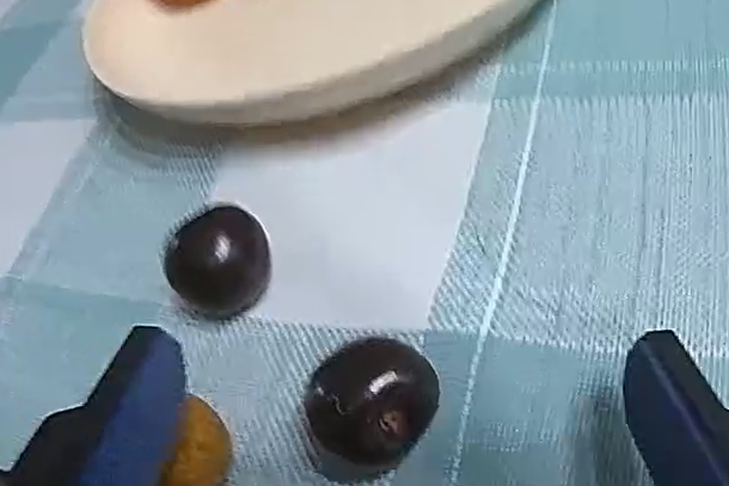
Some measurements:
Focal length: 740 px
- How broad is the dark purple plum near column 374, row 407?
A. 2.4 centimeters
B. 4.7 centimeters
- A
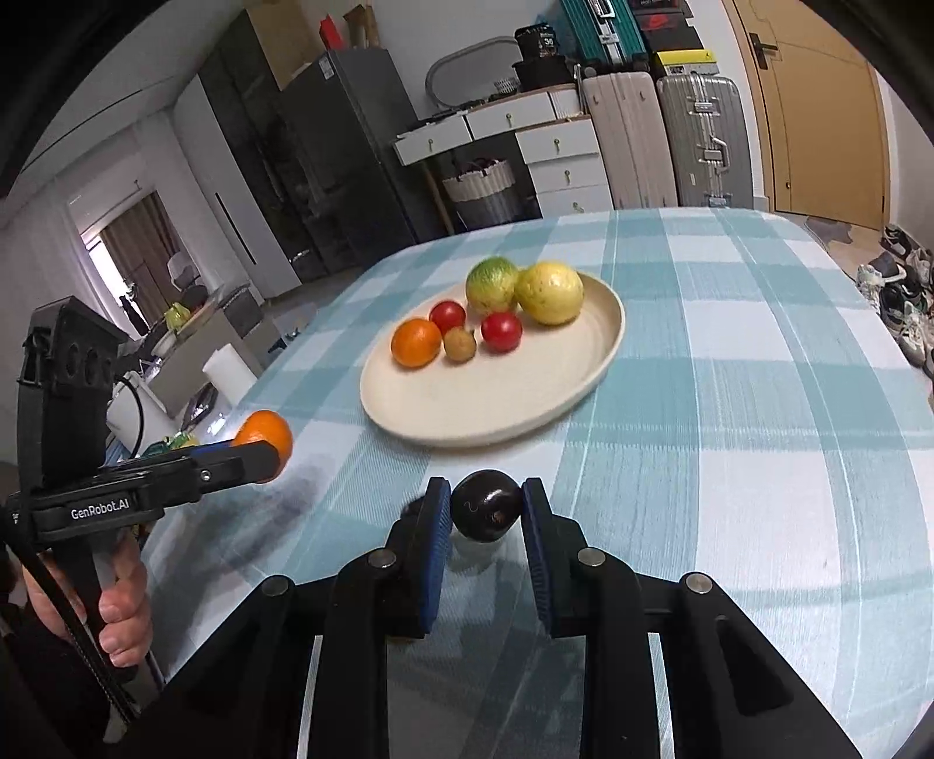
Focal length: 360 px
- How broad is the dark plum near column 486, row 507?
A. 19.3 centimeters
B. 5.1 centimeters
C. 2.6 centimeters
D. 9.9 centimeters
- C
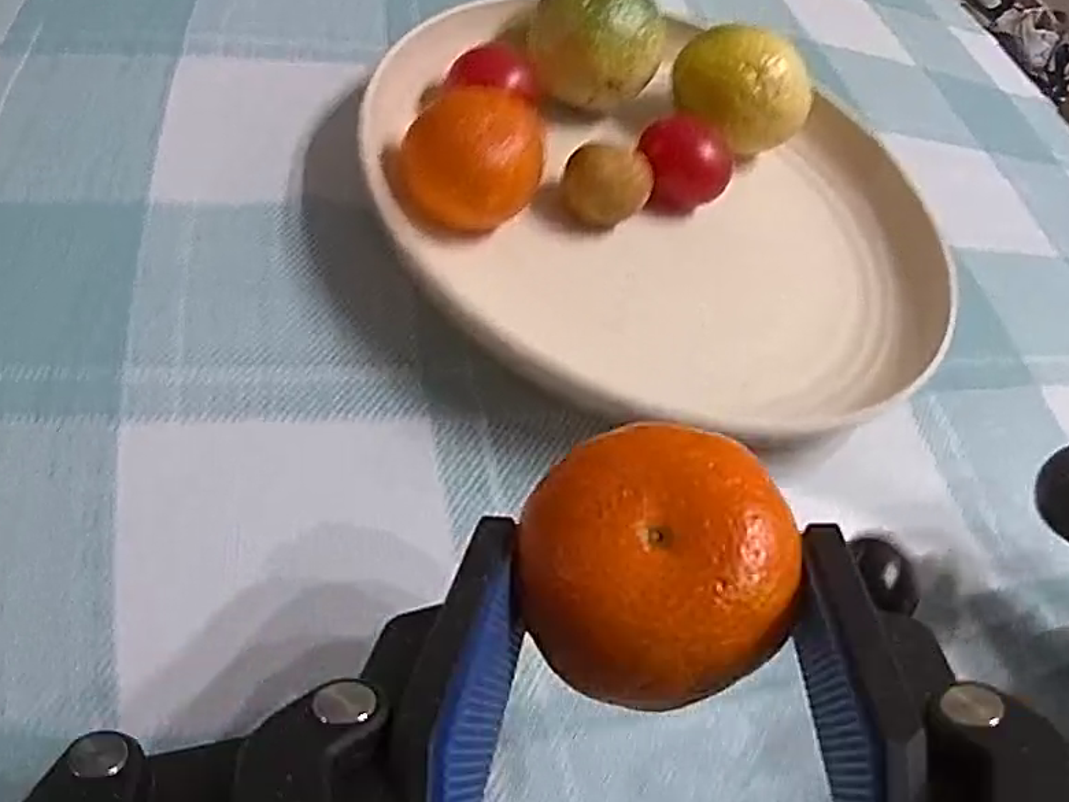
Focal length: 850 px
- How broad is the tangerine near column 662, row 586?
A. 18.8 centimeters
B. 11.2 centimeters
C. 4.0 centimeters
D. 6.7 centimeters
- C
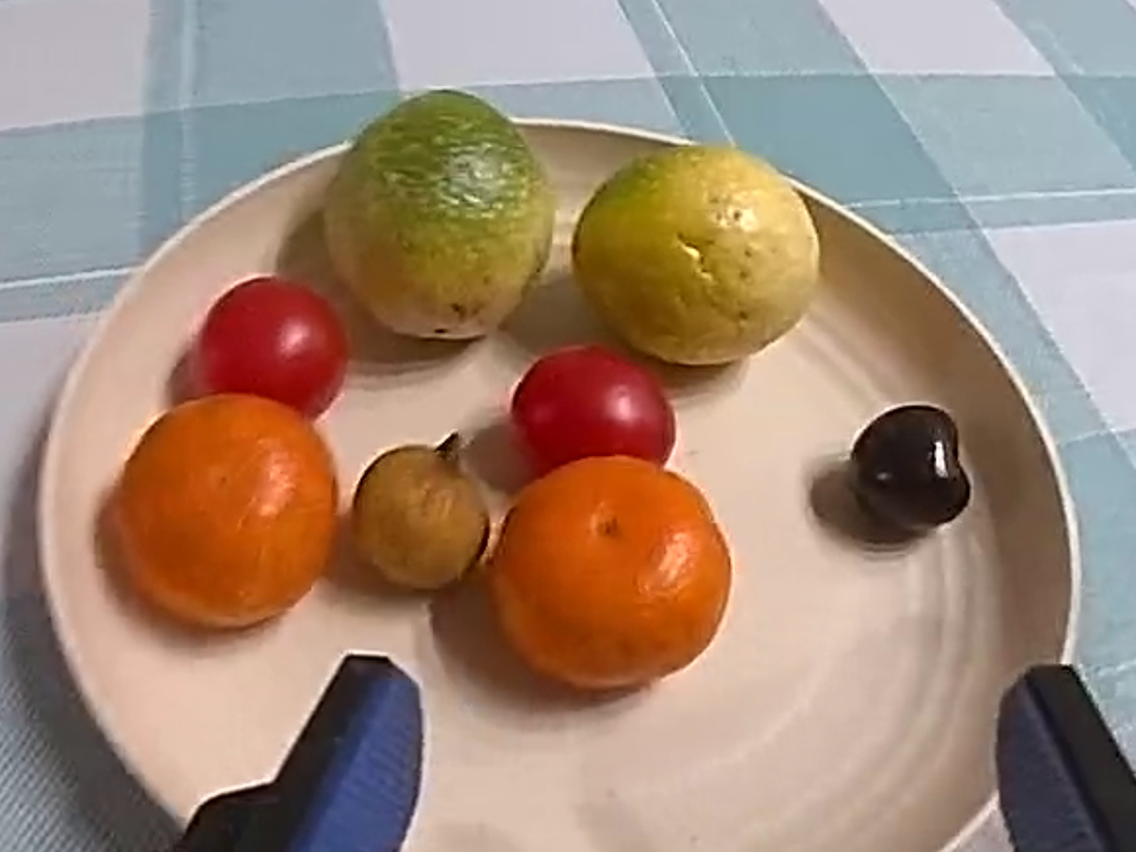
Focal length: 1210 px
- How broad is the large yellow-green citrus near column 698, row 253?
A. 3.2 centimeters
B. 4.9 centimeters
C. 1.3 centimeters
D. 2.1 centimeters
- B
